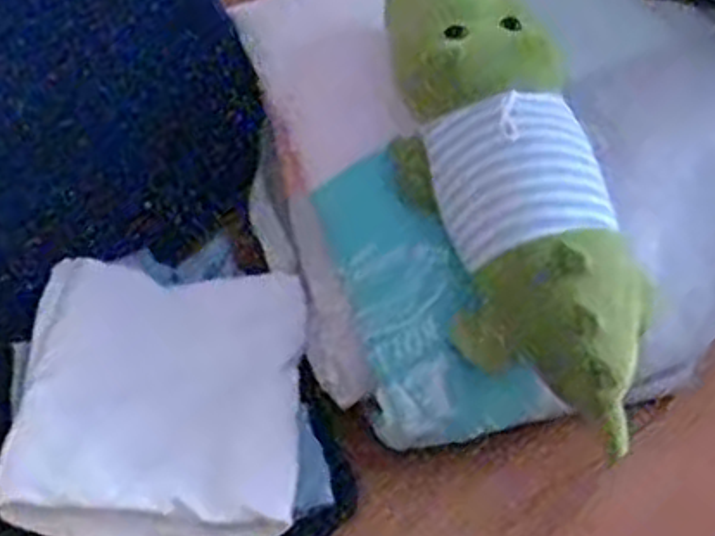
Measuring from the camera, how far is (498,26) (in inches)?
29.53

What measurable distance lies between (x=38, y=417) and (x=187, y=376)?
0.11 m

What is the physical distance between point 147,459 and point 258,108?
31.5 cm

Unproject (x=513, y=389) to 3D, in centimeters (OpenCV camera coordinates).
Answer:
(11.0, 8.6, 74.0)

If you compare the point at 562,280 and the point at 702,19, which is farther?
the point at 702,19

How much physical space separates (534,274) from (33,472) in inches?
14.85

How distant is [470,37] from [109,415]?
0.39 meters

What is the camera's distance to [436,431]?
0.76m

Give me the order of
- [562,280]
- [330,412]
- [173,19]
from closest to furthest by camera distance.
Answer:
[562,280] < [330,412] < [173,19]

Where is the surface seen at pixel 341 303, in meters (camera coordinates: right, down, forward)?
(-0.012, 0.028, 0.827)

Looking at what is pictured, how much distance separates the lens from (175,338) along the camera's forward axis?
860 mm

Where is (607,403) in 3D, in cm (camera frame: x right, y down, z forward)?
(16.9, 9.2, 70.7)

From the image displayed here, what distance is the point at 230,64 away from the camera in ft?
2.99

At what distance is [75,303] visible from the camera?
865mm

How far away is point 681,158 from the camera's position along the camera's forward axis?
85.0 centimetres

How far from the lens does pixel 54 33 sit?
894 mm

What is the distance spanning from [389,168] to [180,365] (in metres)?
0.23

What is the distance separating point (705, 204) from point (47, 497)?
1.788ft

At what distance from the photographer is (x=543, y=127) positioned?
28.68 inches

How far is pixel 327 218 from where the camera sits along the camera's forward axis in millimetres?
851

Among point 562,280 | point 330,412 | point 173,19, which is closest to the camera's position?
point 562,280

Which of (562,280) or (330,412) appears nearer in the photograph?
(562,280)

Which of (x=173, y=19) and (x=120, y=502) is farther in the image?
(x=173, y=19)
